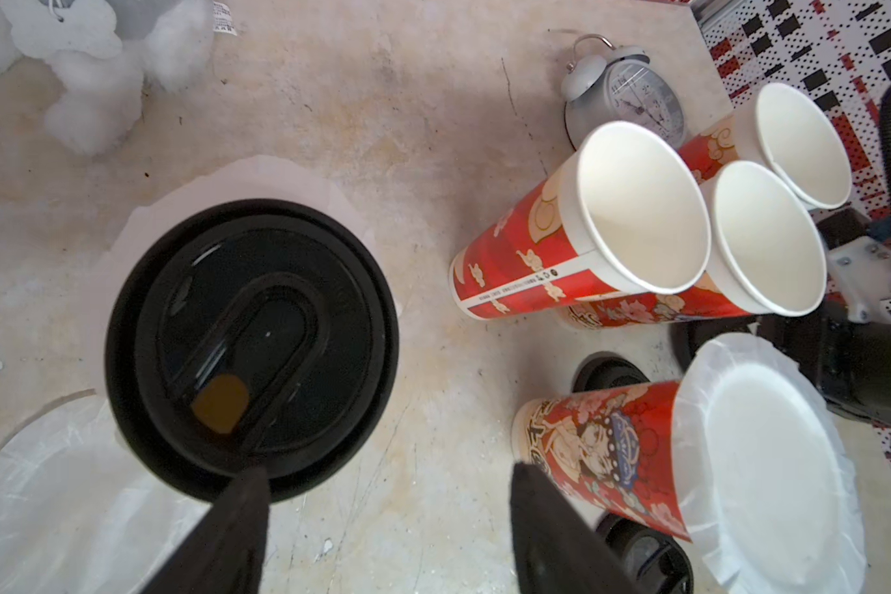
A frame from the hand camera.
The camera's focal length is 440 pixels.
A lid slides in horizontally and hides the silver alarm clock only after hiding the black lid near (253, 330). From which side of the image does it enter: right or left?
left
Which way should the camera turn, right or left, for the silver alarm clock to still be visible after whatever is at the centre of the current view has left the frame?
right
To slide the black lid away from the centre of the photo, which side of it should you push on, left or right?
right
